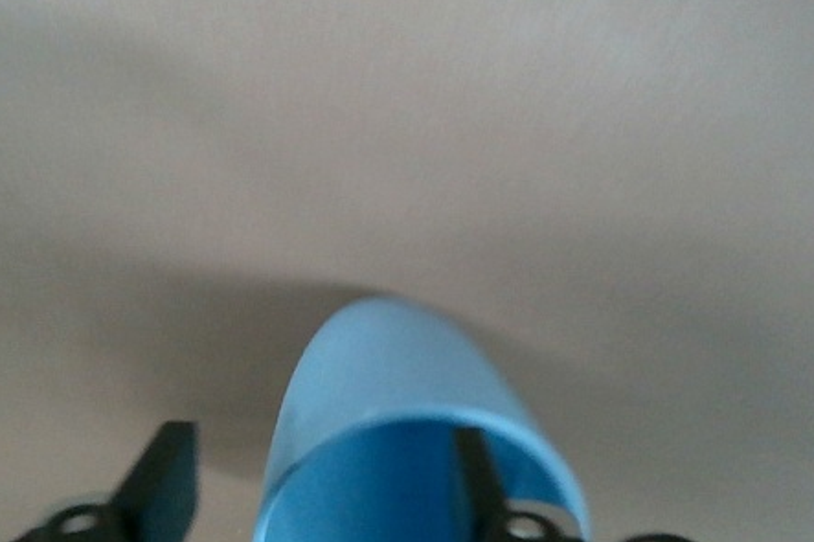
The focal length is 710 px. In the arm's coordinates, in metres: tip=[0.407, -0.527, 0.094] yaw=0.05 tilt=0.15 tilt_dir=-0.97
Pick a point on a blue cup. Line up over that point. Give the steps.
Blue cup: pixel (388, 506)
Where the gripper would land: (317, 362)
Gap right in the image ≈ 0.022 m
Gap up in the image ≈ -0.048 m
Image right, in the arm's axes = (cos(yaw), sin(yaw)) = (cos(0.05), sin(0.05)) = (0.999, 0.050)
Image up, in the arm's axes = (-sin(yaw), cos(yaw)) = (-0.050, 0.999)
Move = gap right × image right + gap up × image up = 0.022 × (0.999, 0.050) + (-0.048) × (-0.050, 0.999) = (0.024, -0.047) m
New position = tip + move = (0.407, -0.527) + (0.024, -0.047) = (0.431, -0.574) m
Length of the move = √(0.024² + (-0.047)²) = 0.053 m
Lined up before moving (within 0.02 m)? 0.053 ≥ 0.02, so no
